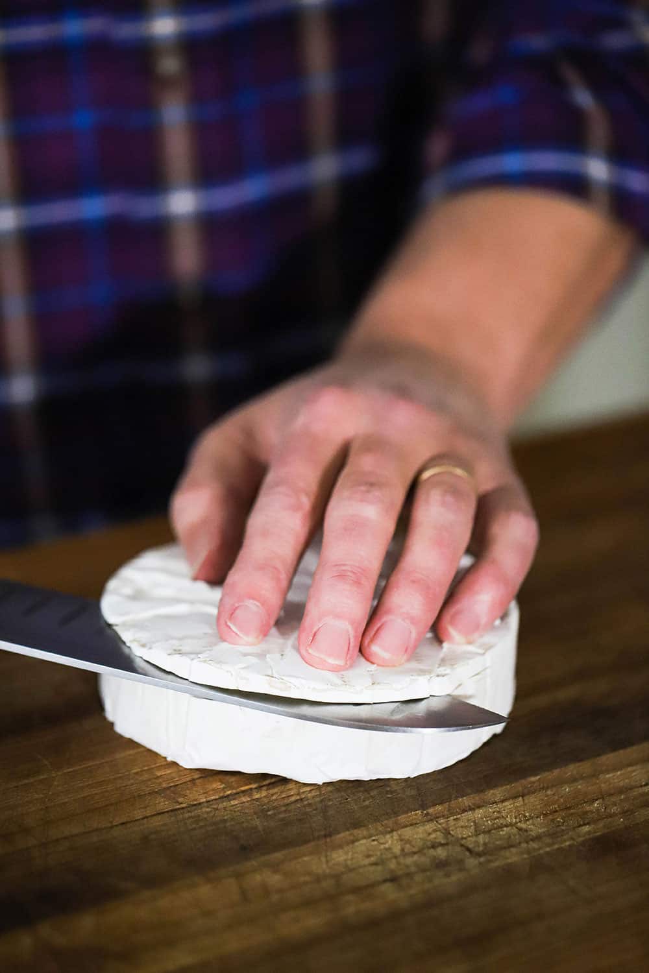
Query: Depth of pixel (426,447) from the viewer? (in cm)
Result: 50.1 cm
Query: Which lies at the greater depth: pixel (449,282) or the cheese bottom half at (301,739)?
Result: pixel (449,282)
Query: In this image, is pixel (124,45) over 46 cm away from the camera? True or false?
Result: true
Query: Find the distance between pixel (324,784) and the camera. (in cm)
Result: 45.1 cm
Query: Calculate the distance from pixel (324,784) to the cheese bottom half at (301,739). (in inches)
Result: 0.8 in
